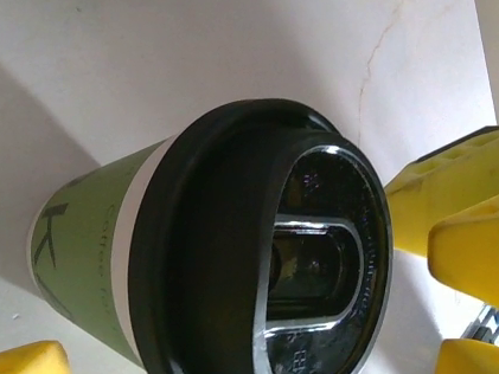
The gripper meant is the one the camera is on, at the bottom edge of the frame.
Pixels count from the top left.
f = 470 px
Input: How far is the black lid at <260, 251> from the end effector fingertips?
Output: Something like 2.3 centimetres.
